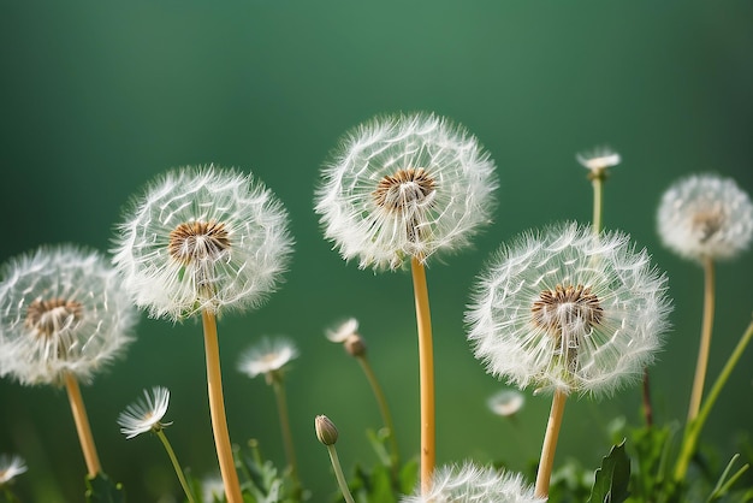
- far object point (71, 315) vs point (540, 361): point (71, 315)
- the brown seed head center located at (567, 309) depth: 30.7 centimetres
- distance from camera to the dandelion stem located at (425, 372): 32.1 centimetres
